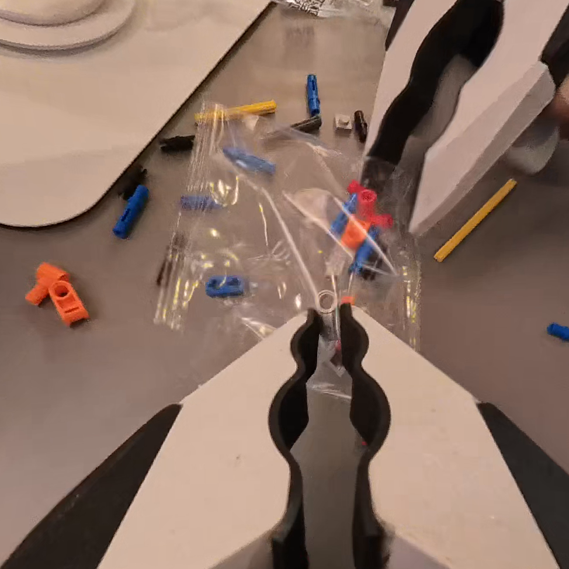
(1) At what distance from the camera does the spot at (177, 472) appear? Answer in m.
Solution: Approximately 0.078 m
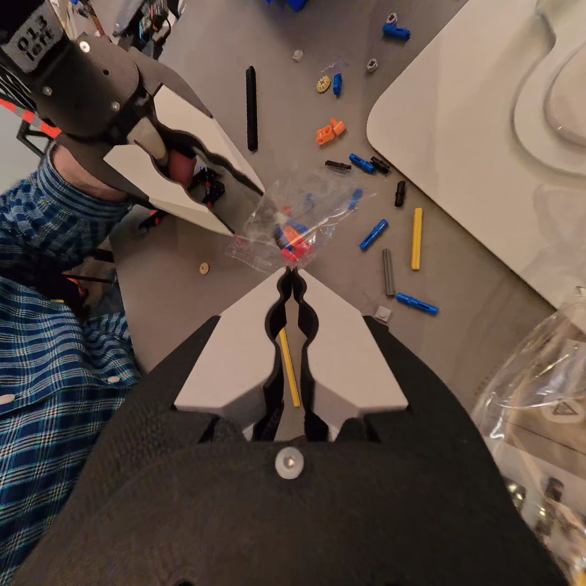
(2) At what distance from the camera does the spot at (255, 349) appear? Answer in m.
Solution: Approximately 0.080 m
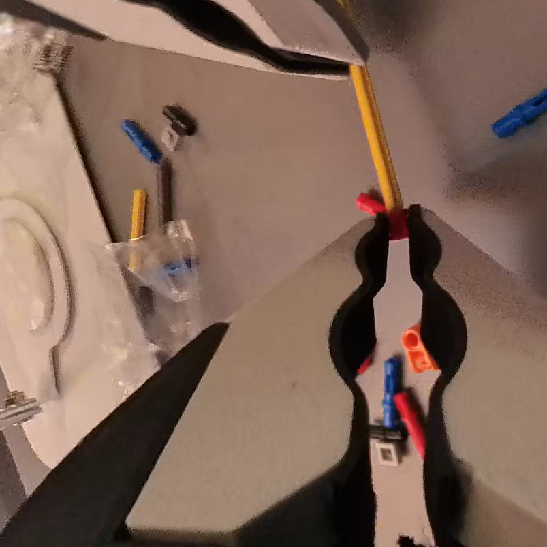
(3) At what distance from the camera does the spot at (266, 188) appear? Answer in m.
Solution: Approximately 0.210 m
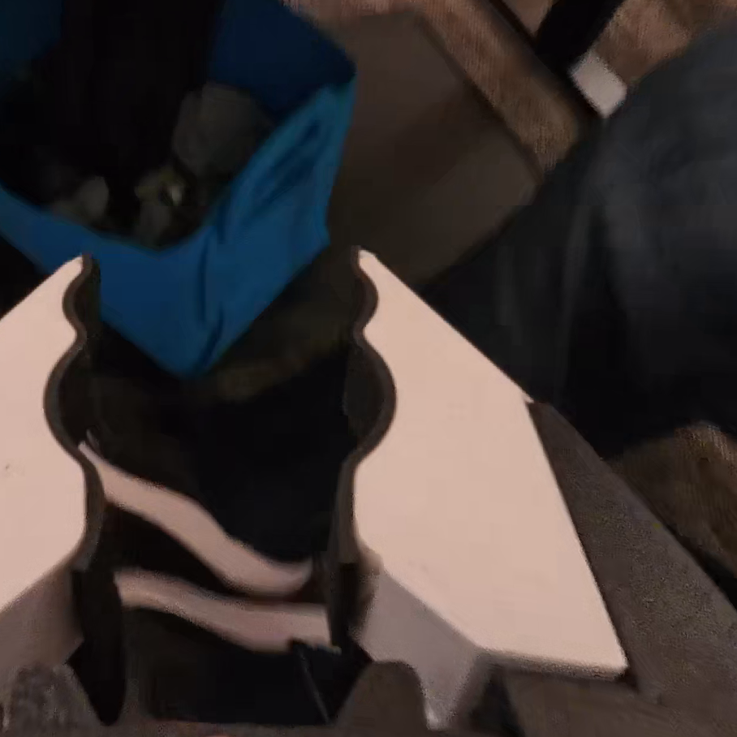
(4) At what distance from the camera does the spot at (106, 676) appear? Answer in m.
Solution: Approximately 0.562 m
